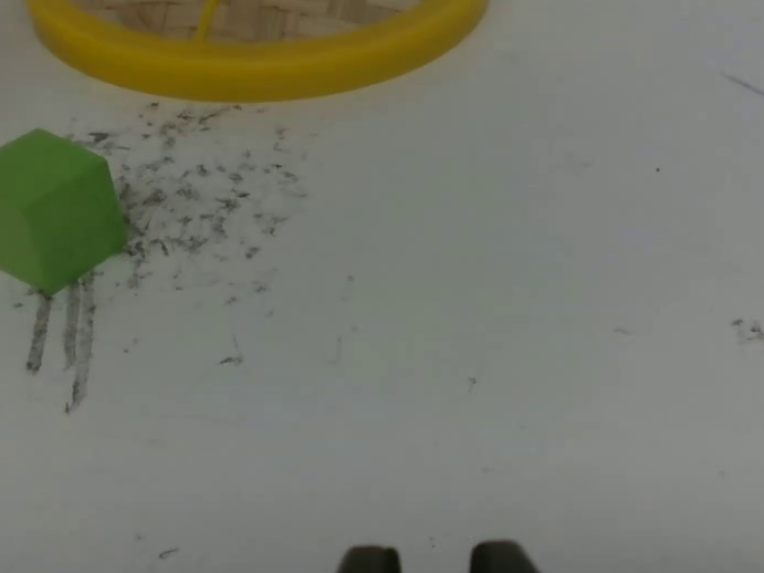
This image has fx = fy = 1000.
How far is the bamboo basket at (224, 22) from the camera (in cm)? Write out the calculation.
Physical size ≈ 19.6 cm
Edges: (35, 22), (477, 22)
Apparent size = 477 − 35 = 442 px
Distance from the camera = focal length × physical size / apparent size = 1000 × 19.6 / 442 = 44.3 cm
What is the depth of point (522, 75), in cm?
43.8
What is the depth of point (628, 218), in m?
0.363
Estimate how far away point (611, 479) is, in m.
0.277
